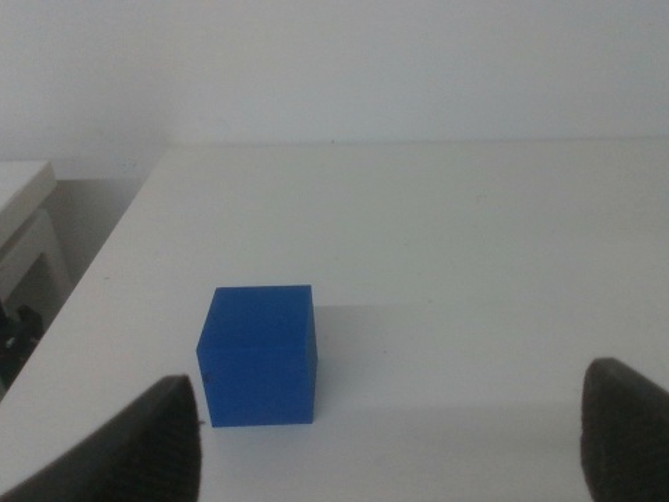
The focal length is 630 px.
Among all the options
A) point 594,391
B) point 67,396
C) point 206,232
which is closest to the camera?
point 594,391

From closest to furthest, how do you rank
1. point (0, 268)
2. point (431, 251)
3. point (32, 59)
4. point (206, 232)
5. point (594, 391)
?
point (594, 391), point (431, 251), point (206, 232), point (0, 268), point (32, 59)

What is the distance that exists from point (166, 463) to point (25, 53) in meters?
0.617

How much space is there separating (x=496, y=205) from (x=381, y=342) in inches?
7.65

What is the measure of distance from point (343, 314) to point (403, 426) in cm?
10.1

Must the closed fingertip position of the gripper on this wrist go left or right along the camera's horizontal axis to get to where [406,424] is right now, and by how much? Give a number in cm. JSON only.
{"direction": "right", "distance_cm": 2.4}

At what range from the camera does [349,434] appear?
0.315 metres

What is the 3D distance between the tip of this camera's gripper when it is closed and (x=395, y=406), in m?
0.217

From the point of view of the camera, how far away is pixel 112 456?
8.7 centimetres

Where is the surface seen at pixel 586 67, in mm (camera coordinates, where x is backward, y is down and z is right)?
(-577, -172, 235)

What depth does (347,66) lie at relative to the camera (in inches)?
23.45

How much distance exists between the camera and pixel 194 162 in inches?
24.51

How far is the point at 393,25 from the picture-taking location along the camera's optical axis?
573 millimetres

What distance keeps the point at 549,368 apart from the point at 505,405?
39 millimetres

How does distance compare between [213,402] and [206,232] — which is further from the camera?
[206,232]

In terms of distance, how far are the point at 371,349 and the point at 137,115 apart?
395mm

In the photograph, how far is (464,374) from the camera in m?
0.344

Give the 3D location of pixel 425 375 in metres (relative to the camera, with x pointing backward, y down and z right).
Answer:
(-0.346, 0.069, 0.050)

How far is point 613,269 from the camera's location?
16.53 inches

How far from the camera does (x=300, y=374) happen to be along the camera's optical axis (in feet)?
1.011

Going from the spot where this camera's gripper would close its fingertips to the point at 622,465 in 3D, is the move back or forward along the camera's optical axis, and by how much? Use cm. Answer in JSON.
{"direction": "back", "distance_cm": 2.0}

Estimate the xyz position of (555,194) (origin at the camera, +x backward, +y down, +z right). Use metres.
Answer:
(-0.519, -0.048, 0.185)

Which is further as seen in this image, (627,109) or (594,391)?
(627,109)

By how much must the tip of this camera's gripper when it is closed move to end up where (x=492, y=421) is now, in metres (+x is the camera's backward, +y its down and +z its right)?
(-0.195, 0.057, 0.067)

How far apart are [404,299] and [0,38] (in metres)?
0.466

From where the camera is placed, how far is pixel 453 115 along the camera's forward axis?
61.2 centimetres

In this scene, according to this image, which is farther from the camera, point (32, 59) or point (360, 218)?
point (32, 59)
